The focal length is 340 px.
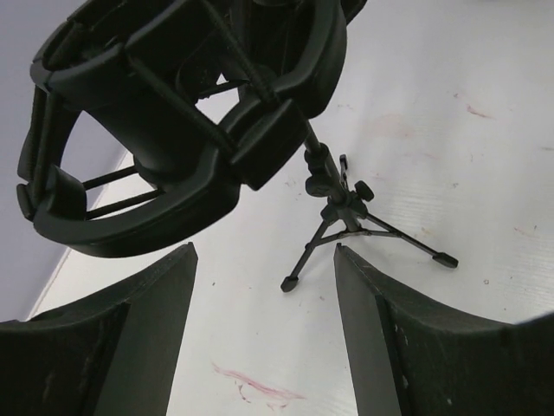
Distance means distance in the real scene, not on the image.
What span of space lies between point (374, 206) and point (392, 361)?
325 mm

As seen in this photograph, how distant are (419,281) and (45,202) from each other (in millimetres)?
317

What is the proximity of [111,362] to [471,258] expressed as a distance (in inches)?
13.31

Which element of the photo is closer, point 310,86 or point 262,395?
point 310,86

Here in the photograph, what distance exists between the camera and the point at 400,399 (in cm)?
7.4

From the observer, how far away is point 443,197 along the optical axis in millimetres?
364

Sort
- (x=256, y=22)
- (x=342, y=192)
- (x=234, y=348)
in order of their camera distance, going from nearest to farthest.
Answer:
1. (x=256, y=22)
2. (x=342, y=192)
3. (x=234, y=348)

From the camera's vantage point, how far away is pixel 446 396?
2.32 inches

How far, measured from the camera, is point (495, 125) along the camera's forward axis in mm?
376

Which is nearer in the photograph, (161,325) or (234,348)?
(161,325)

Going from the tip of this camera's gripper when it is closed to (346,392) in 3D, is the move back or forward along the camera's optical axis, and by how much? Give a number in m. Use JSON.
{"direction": "forward", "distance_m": 0.170}

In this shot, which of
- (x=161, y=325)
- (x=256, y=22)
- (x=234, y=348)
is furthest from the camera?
(x=234, y=348)

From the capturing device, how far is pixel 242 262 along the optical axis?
0.426 meters

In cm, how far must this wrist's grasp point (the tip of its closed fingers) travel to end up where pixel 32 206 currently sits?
10.6

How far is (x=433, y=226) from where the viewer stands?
355 millimetres

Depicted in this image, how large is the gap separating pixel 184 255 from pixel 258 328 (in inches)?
10.64

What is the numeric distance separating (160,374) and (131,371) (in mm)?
24

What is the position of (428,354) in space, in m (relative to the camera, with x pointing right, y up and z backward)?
(0.027, -0.025, -0.060)

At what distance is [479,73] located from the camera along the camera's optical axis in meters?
0.412

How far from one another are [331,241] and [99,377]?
330mm

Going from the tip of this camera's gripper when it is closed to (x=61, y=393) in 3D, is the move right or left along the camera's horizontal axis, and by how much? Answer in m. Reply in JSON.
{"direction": "left", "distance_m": 0.033}

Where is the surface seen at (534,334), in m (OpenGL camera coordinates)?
(0.030, -0.015, -0.040)

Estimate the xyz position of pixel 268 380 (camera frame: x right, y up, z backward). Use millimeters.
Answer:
(-11, -175, -351)

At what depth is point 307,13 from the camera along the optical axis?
0.148 metres

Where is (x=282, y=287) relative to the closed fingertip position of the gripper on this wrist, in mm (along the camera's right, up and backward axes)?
(10, -66, -234)

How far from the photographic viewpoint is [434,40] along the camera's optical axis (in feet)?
1.508

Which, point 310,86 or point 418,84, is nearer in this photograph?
point 310,86
